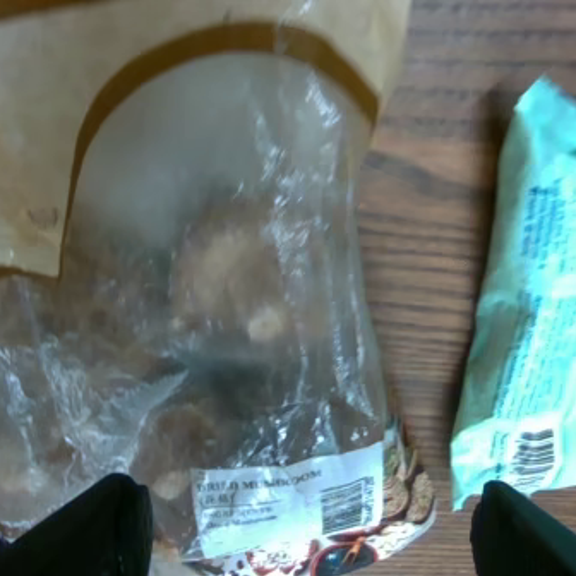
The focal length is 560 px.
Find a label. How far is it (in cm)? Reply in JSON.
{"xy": [314, 498], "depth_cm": 14.1}
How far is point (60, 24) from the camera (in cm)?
10.2
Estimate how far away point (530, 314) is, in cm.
13.6
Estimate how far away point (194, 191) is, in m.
0.109
